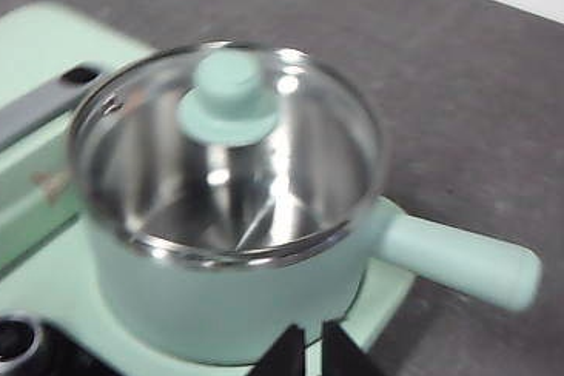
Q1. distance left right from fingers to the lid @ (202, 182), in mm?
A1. Left: 60 millimeters

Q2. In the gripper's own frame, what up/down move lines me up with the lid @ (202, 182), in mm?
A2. Down: 69 millimeters

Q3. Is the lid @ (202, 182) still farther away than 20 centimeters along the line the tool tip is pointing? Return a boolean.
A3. True

